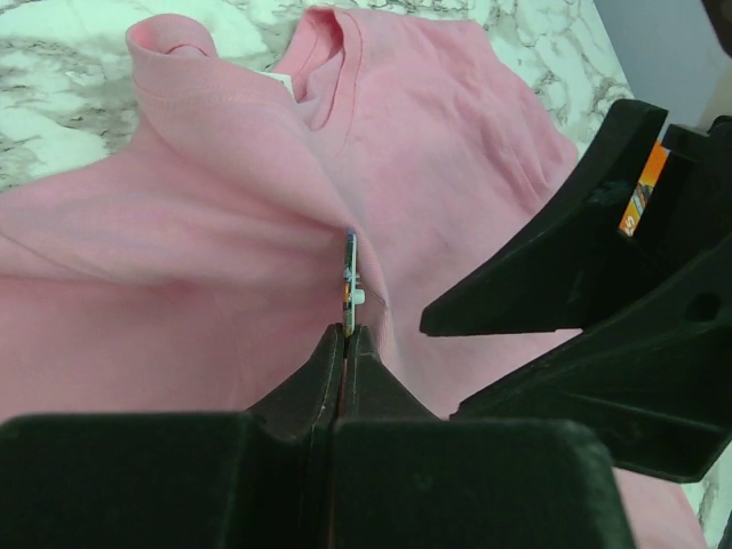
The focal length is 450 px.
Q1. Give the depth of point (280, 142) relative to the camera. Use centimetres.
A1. 18.9 centimetres.

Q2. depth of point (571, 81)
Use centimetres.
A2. 48.5 centimetres.

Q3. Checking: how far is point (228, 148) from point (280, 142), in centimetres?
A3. 2.2 centimetres.

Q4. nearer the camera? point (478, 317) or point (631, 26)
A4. Point (478, 317).

